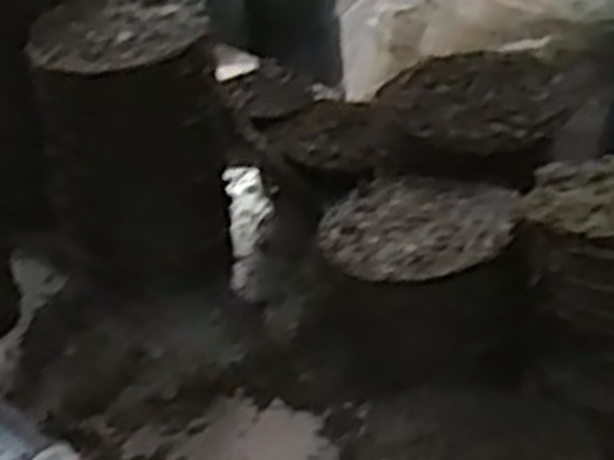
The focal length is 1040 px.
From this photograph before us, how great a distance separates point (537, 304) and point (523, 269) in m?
0.036

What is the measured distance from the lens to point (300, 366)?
111.9 cm

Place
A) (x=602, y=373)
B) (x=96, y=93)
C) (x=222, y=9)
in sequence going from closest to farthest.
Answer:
1. (x=602, y=373)
2. (x=96, y=93)
3. (x=222, y=9)

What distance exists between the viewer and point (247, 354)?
113.9cm

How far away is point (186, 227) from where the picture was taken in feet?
4.004

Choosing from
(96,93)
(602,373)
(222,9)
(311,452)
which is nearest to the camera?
(602,373)

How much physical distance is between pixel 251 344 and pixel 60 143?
331mm

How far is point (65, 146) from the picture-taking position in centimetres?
121.3

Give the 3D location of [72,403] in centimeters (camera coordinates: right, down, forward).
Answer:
(-25.6, 19.0, 112.3)

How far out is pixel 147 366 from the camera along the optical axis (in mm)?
1149

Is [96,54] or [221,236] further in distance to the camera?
[221,236]

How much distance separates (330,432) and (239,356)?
0.142 metres

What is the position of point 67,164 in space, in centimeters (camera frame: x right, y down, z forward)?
(-28.7, -7.9, 122.7)

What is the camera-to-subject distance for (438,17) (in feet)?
9.187

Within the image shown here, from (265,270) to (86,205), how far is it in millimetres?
238

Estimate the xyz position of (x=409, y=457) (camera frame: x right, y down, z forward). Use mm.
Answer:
(85, 192, 887)

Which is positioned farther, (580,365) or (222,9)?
(222,9)

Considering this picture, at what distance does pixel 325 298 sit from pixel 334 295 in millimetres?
28

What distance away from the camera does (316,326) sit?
45.88 inches

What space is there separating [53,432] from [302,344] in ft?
0.954

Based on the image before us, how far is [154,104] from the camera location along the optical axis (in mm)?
1136

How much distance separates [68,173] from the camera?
1240 millimetres
